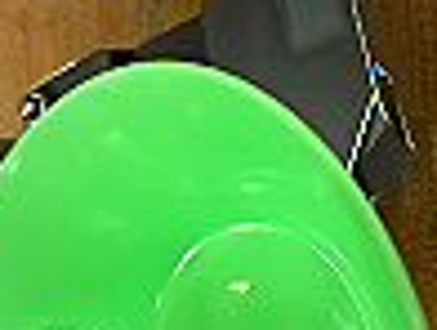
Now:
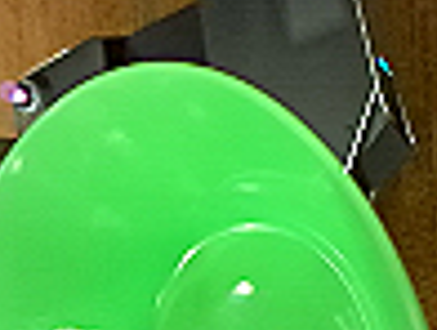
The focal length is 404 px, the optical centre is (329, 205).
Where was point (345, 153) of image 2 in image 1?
[345, 157]
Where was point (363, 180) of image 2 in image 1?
[364, 184]
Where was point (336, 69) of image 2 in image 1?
[336, 76]
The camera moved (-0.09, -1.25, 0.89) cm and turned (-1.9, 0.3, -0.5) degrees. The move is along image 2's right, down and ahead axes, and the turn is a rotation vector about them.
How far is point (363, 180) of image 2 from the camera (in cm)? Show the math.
Same point in image 1: (364, 184)
Lens distortion: small
Without the rotation = (364, 184) rotated by (1.9, -0.3, 0.5) degrees = (362, 171)
Shift in y = 171 - 180 = -9 px, too small to triangulate
Depth ≈ 53.1 cm
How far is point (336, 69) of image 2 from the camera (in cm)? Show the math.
Same point in image 1: (336, 76)
Lens distortion: small
Without the rotation = (336, 76) rotated by (1.9, -0.3, 0.5) degrees = (335, 61)
Shift in y = 61 - 69 = -8 px, too small to triangulate
Depth ≈ 49.4 cm
